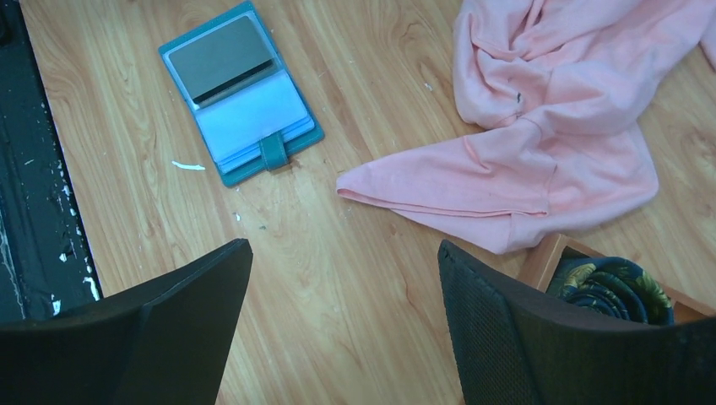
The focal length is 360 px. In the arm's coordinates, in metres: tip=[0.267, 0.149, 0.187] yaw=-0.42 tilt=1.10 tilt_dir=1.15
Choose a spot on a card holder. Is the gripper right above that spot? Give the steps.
Card holder: pixel (254, 118)
Spot straight below the gripper: (350, 268)
Error right in the image ≈ -0.088 m
Error up in the image ≈ 0.135 m
Image right, in the arm's axes = (cos(yaw), sin(yaw)) = (cos(-0.42), sin(-0.42)) = (0.913, -0.408)
Image up, in the arm's axes = (-sin(yaw), cos(yaw)) = (0.408, 0.913)
Move = error right × image right + error up × image up = -0.088 × (0.913, -0.408) + 0.135 × (0.408, 0.913) = (-0.025, 0.159) m
New position = tip + move = (0.267, 0.149) + (-0.025, 0.159) = (0.242, 0.308) m
Distance to move = √((-0.025)² + 0.159²) = 0.161 m
Lined up (within 0.02 m)? 0.161 ≥ 0.02, so no
